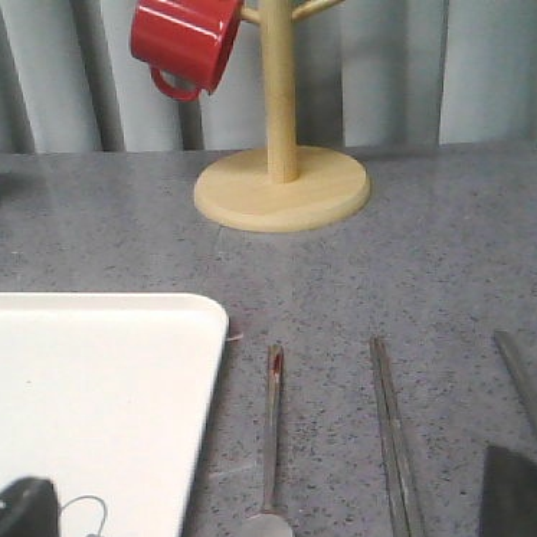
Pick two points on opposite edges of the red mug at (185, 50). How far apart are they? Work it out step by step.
True size ≈ 7.4 cm
Opposite edges: (131, 50), (231, 50)
Size in pixels = 231 − 131 = 100 px
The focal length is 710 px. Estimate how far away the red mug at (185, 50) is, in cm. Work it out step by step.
Distance = focal length × true size / size in pixels = 710 × 7.4 / 100 = 52.5 cm
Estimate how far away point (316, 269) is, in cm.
49.6
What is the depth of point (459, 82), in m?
0.644
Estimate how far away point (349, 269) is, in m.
0.493
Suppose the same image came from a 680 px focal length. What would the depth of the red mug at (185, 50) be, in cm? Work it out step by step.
Distance = focal length × true size / size in pixels = 680 × 7.4 / 100 = 50.3 cm
